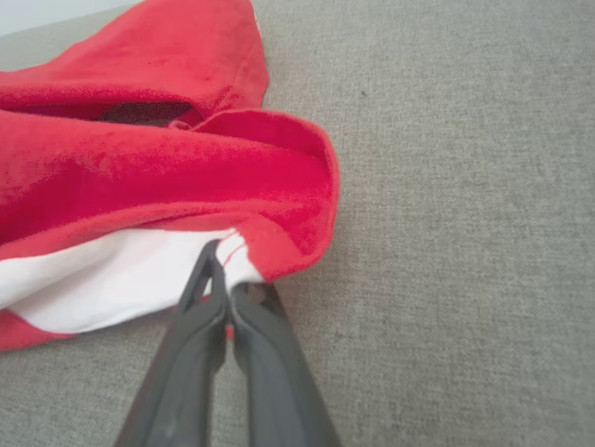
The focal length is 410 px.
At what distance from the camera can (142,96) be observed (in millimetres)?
153

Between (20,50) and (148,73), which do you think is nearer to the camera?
(148,73)

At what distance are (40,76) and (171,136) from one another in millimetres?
98

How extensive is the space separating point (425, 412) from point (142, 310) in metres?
0.08

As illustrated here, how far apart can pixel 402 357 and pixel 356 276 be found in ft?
0.09

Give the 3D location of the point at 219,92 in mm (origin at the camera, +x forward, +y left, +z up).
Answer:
(160, 31, 52)

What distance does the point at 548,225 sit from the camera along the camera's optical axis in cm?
12.5

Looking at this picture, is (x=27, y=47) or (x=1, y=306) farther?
(x=27, y=47)

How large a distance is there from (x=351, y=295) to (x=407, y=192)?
0.04 m

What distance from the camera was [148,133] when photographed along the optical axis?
0.12 metres

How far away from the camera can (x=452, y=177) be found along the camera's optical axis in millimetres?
142

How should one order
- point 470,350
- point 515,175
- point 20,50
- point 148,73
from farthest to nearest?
point 20,50, point 148,73, point 515,175, point 470,350

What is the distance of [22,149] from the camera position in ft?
0.38

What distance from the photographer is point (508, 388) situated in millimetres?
102

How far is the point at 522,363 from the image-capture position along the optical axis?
0.10m

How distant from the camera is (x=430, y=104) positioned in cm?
16.6

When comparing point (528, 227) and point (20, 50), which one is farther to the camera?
point (20, 50)

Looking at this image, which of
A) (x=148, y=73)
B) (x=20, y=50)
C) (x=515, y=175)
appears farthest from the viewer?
(x=20, y=50)

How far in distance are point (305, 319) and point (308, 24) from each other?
17.7 centimetres

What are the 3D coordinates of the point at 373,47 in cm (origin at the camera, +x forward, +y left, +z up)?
(20.0, -3.5, 8.4)

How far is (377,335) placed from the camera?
0.11 meters

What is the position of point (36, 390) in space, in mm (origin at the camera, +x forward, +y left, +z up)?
(120, 85, -55)
